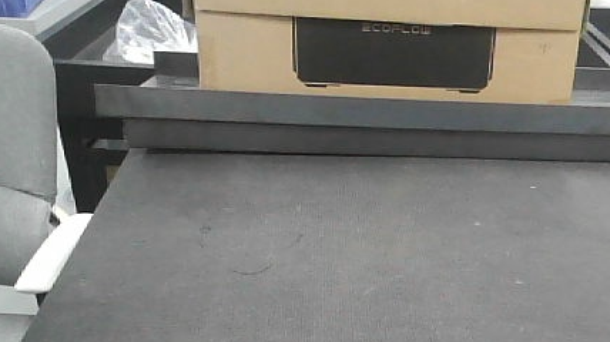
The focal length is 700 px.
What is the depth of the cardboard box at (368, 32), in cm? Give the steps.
Real size ~ 45.7 cm
Edges: (198, 32), (579, 32)
Apparent size = 579 - 198 = 381 px
Distance from the camera = focal length * real size / apparent size = 700 * 45.7 / 381 = 84.0 cm
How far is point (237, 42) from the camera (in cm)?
82.6
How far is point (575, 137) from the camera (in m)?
0.921
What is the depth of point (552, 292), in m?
0.676
